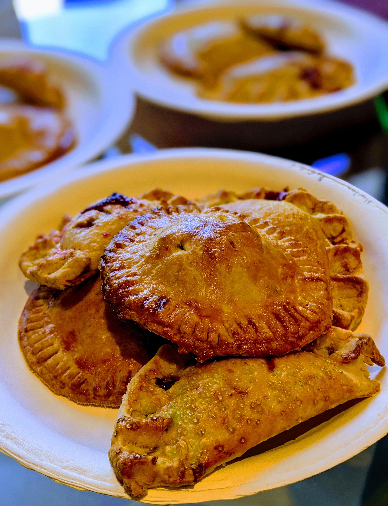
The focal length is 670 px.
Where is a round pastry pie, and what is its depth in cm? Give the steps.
Location: (222, 281)
Edge pixels: (102, 266), (331, 297)
Size in the image = √((331 − 102)² + (297 − 266)²) = 231 px
True size ≈ 11.3 cm
Depth = focal length × true size / size in the image = 670 × 11.3 / 231 = 32.8 cm
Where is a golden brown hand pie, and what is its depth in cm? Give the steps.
Location: (228, 406)
Edge pixels: (109, 453), (378, 353)
Size in the image = √((378 − 109)² + (453 − 353)²) = 287 px
True size ≈ 13.1 cm
Depth = focal length × true size / size in the image = 670 × 13.1 / 287 = 30.6 cm
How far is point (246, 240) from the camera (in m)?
0.337
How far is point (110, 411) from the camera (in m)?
0.352
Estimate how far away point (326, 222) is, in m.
0.385
